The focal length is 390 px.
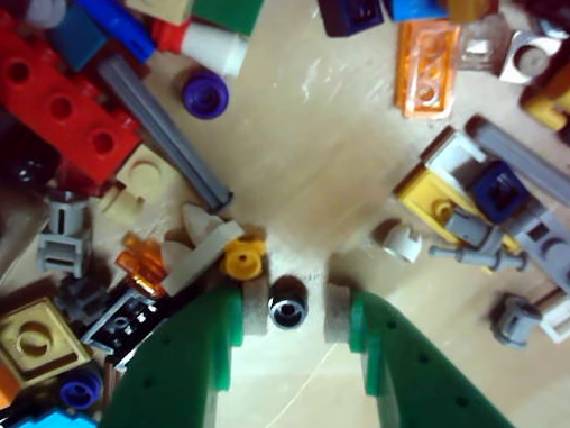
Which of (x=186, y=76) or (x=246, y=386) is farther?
(x=246, y=386)

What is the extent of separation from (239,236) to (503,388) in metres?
0.121

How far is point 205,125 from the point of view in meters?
0.122

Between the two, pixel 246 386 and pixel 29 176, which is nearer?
pixel 29 176

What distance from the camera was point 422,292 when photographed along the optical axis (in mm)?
146

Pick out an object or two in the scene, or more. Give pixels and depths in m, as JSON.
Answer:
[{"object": "small dark round Lego", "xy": [287, 311], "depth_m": 0.143}, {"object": "yellow stud", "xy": [244, 257], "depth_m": 0.134}]

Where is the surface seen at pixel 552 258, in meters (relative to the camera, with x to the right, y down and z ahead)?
(0.086, 0.014, 0.132)

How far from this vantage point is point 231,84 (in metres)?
0.117

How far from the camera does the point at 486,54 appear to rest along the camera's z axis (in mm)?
115

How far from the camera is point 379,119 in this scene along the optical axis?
0.404 feet

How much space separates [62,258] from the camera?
4.83 inches

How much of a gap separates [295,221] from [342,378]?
7.0 cm

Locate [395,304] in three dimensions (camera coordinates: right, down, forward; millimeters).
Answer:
(40, 33, 147)

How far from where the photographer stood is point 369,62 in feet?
0.383

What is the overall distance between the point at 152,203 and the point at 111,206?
0.041 ft

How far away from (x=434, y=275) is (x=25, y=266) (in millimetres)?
144

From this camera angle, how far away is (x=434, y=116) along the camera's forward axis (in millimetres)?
120
